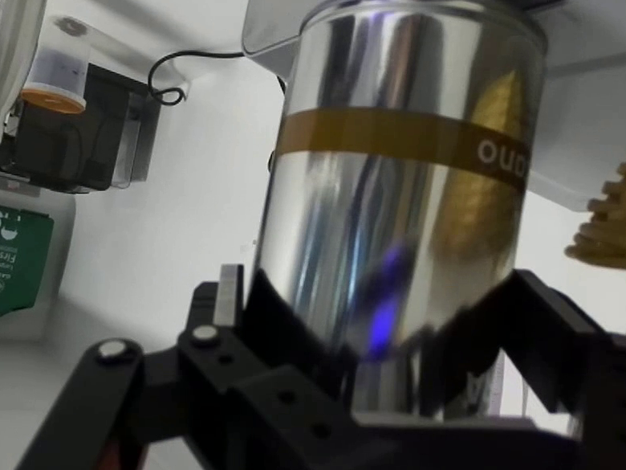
> Which one's further back, point (312, 112) or point (614, 98)? Format: JSON
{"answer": "point (614, 98)"}
> Any idea how far point (614, 98) is from point (606, 373)? Answer in cm. No need to be exact. Format: JSON
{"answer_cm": 13}
> please estimate depth for point (32, 363)
Answer in cm. No need to be exact. Format: JSON
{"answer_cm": 126}
